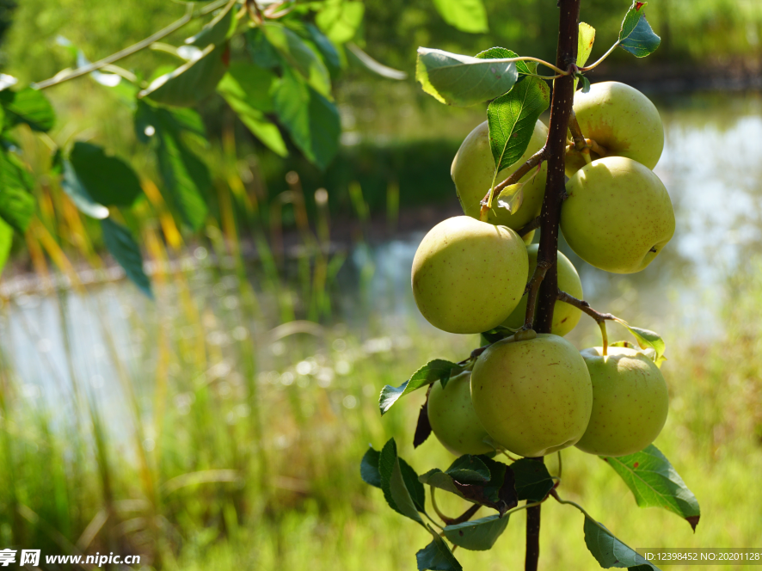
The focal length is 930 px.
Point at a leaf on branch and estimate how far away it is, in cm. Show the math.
Position in the image: (656, 483)
Edges: (605, 457), (698, 516)
Apparent size = √((698 − 605)² + (516 − 457)²) = 110 px
Physical size ≈ 6.9 cm
Depth = focal length × physical size / apparent size = 930 × 6.9 / 110 = 58.3 cm
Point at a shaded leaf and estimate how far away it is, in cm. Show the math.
Position in the image: (463, 76)
Edges: (416, 70), (514, 83)
Apparent size = √((514 − 416)² + (83 − 70)²) = 99 px
Physical size ≈ 4.9 cm
Depth = focal length × physical size / apparent size = 930 × 4.9 / 99 = 46.0 cm
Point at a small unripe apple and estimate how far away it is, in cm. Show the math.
Position in the image: (532, 394)
Edges: (486, 349), (579, 438)
Apparent size = √((579 − 486)² + (438 − 349)²) = 129 px
Physical size ≈ 6.9 cm
Depth = focal length × physical size / apparent size = 930 × 6.9 / 129 = 49.7 cm
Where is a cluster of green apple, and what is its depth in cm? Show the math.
Position in the image: (501, 270)
Edges: (514, 452), (593, 85)
Apparent size = √((593 − 514)² + (452 − 85)²) = 375 px
Physical size ≈ 20.4 cm
Depth = focal length × physical size / apparent size = 930 × 20.4 / 375 = 50.6 cm
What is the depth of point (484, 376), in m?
0.50
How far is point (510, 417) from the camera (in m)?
0.50
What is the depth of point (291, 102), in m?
0.80
